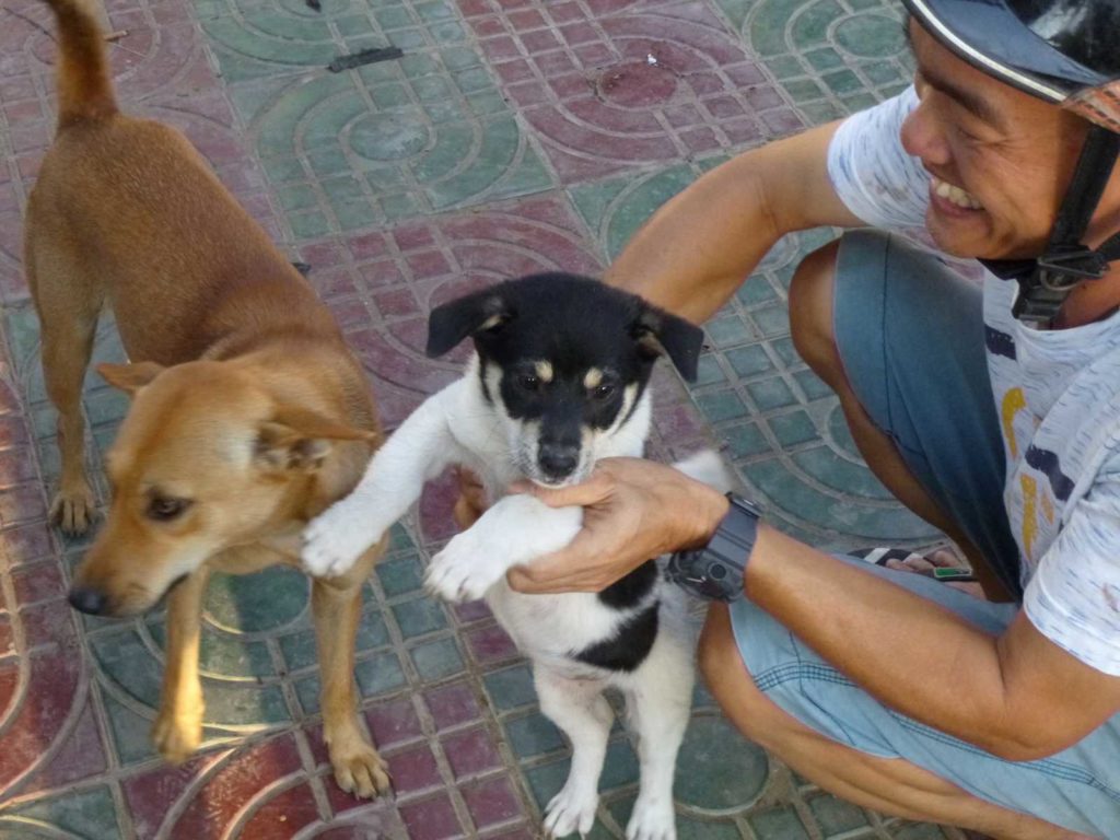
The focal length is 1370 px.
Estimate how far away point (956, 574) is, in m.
3.344
